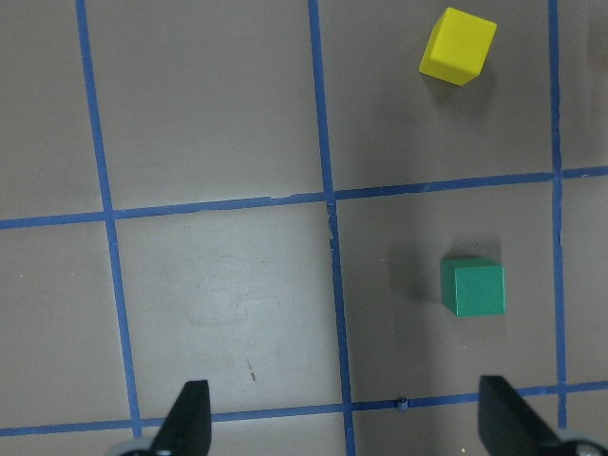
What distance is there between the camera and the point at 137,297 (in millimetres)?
486

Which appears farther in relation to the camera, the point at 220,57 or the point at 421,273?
the point at 421,273

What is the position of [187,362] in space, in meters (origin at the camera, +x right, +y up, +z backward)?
(-0.139, -0.152, -0.496)

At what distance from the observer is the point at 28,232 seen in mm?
476

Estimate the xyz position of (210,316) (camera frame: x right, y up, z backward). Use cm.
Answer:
(-11.1, -9.9, -48.9)

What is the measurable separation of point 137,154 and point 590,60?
18.54 inches

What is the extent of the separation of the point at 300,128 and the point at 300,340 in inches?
9.03

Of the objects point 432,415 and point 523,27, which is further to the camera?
point 432,415

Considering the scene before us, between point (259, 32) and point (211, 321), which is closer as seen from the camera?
point (259, 32)

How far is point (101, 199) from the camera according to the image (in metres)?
0.471

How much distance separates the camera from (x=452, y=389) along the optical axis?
498 millimetres

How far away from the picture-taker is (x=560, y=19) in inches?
17.22

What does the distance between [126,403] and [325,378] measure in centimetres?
22.7

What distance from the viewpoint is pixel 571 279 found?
1.573ft

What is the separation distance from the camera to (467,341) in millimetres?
490

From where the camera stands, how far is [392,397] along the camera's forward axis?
499 millimetres

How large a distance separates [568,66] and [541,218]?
6.07 inches

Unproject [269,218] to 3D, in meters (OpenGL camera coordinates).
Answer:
(-0.045, 0.008, -0.473)

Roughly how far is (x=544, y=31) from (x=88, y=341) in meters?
0.581

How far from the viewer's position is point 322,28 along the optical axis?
0.442 meters

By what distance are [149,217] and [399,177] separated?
0.268 metres
